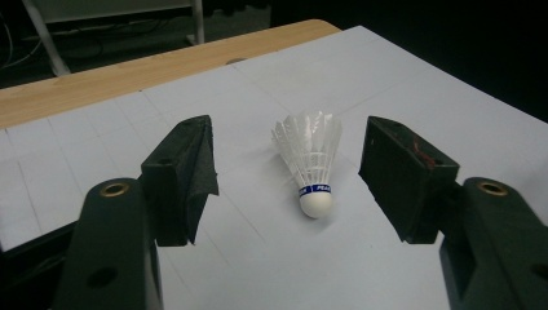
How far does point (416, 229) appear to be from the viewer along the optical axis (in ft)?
0.27

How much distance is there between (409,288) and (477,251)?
163 mm

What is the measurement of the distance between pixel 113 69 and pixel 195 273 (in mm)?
305

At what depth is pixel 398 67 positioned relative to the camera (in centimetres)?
41.8

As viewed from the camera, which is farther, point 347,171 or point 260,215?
point 347,171

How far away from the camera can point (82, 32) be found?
1.62 metres

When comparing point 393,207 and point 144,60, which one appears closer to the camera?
point 393,207

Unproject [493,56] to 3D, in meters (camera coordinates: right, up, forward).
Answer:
(0.369, 0.168, 0.469)

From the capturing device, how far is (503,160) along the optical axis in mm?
303

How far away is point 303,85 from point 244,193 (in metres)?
0.18

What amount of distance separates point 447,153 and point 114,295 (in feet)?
1.10

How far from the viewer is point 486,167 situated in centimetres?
29.3

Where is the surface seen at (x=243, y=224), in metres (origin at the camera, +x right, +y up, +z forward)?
(-0.024, -0.053, 0.216)

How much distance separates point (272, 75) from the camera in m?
0.36

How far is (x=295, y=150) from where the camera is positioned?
22.5cm

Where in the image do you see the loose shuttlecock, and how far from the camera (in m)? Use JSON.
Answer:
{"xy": [309, 159], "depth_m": 0.222}

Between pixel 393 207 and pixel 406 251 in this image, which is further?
pixel 406 251

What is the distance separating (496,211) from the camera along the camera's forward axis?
65mm
